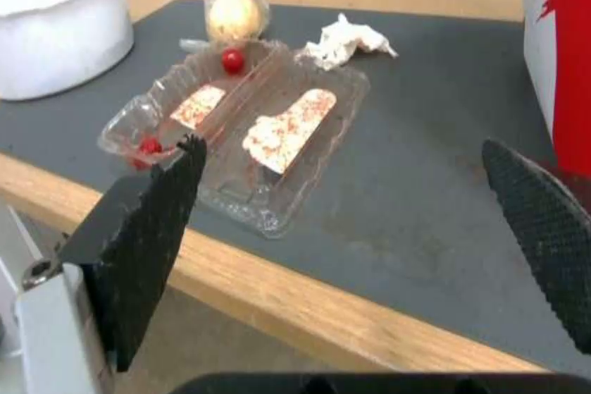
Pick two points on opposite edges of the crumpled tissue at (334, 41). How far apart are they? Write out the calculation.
Physical size ≈ 10.4 cm
Opposite edges: (303, 47), (380, 33)
Apparent size = √((380 − 303)² + (47 − 33)²) = 78 px
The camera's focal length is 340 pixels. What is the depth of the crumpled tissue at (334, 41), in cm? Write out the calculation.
Distance = focal length × physical size ÷ apparent size = 340 × 10.4 ÷ 78 = 45.3 cm
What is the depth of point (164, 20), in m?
0.628
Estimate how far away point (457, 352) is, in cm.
20.2
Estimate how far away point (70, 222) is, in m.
0.305
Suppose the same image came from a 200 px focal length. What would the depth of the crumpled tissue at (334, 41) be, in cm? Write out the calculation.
Distance = focal length × physical size ÷ apparent size = 200 × 10.4 ÷ 78 = 26.7 cm
